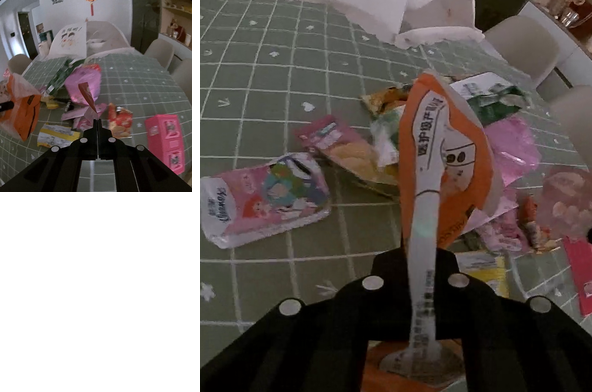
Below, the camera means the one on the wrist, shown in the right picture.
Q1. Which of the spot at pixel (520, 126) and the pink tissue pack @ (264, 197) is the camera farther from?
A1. The spot at pixel (520, 126) is further away.

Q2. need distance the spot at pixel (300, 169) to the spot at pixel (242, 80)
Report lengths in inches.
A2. Around 6 in, point to point.

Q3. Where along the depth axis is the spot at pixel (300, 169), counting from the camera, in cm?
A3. It's roughly 22 cm from the lens.

